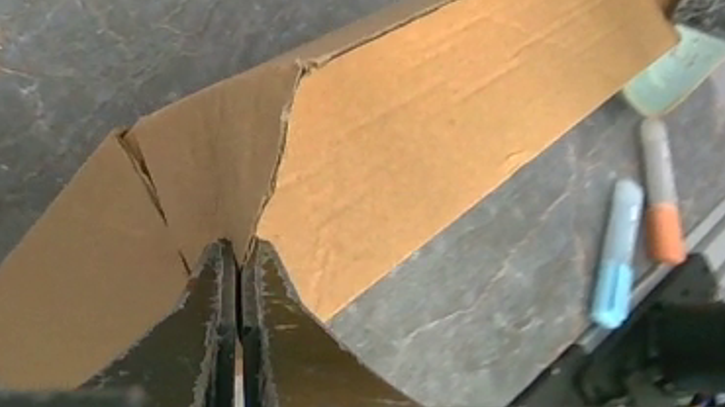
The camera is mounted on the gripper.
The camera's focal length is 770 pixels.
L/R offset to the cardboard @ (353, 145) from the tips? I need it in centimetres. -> Looks like 2.8 centimetres to the right.
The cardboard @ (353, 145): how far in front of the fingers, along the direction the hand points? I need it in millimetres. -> 46 millimetres along the approach axis.
